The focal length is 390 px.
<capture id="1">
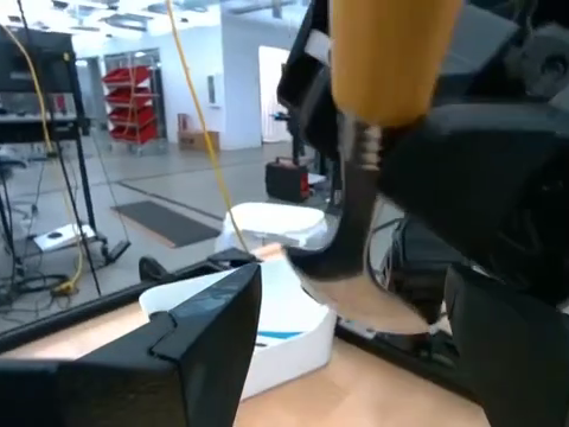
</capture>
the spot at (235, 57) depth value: 562.9 cm
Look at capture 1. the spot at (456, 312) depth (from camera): 10.1 cm
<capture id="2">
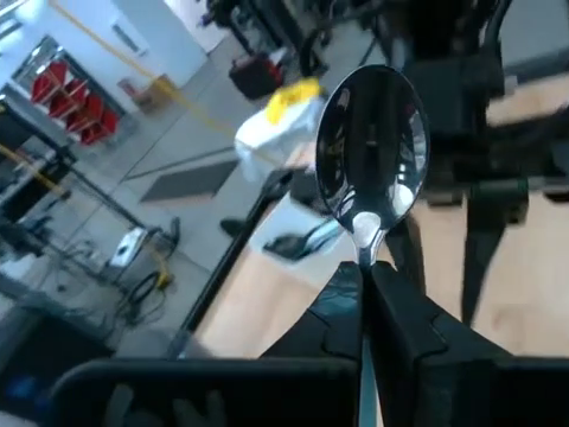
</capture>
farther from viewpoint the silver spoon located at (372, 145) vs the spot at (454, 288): the spot at (454, 288)
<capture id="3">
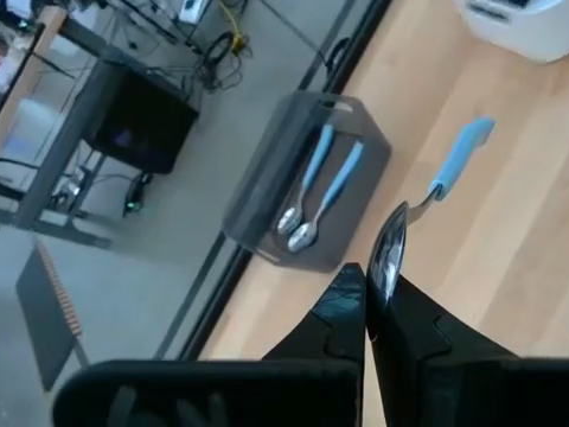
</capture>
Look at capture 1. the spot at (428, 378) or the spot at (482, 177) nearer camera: the spot at (482, 177)
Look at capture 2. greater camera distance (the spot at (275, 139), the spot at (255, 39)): the spot at (255, 39)
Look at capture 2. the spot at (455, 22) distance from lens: 19.7 cm
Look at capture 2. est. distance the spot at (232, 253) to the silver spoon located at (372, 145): 62.7 cm
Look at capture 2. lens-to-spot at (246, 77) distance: 391.6 cm
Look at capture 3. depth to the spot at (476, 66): 40.9 cm
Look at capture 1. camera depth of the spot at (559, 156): 7.4 cm
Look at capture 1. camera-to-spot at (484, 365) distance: 8.6 cm
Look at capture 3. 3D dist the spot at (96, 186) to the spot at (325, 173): 303.9 cm
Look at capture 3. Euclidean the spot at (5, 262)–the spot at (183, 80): 274.6 cm
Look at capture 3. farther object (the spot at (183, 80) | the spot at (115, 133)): the spot at (183, 80)
